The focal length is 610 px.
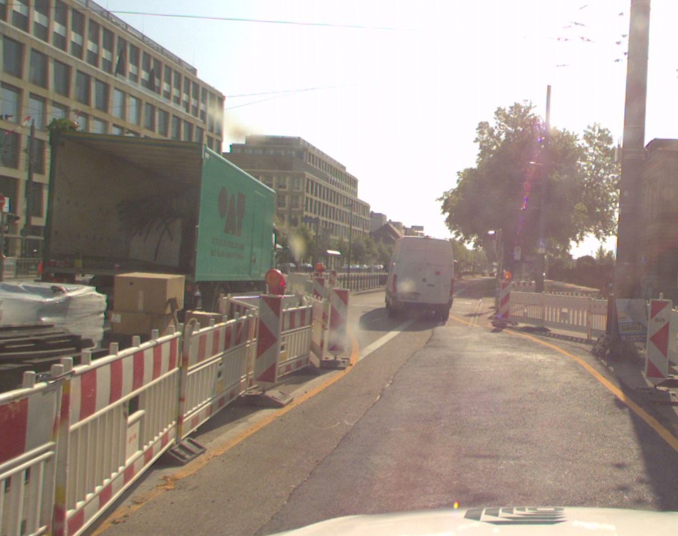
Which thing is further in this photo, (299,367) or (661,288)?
(661,288)

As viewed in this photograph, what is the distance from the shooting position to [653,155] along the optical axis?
36747 mm

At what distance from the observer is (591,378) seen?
815cm

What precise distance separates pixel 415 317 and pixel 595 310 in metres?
7.56

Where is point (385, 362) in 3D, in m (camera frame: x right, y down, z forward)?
(0.90, 1.65, 10.91)

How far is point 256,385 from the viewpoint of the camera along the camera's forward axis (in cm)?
786

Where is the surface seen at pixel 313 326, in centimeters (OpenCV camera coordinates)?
(-29, 91, 1002)

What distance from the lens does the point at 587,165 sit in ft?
186

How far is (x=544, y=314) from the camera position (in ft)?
53.8

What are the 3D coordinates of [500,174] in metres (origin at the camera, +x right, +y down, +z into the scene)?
(14.54, -8.27, 52.93)

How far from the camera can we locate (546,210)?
51.2m

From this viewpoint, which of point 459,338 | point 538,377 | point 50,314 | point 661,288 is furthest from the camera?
point 661,288

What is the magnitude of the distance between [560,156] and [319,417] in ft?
176

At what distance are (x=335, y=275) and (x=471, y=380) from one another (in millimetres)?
17146

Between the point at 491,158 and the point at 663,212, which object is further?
the point at 491,158

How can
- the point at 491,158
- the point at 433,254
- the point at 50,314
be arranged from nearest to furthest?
1. the point at 50,314
2. the point at 433,254
3. the point at 491,158

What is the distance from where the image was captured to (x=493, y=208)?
168ft

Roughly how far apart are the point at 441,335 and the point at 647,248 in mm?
30242

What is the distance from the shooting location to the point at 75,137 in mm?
12637

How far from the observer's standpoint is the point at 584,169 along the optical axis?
57.1 metres

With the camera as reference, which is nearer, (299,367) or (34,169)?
(299,367)

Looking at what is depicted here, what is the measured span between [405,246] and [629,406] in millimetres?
12634

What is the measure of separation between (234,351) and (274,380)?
0.61 m
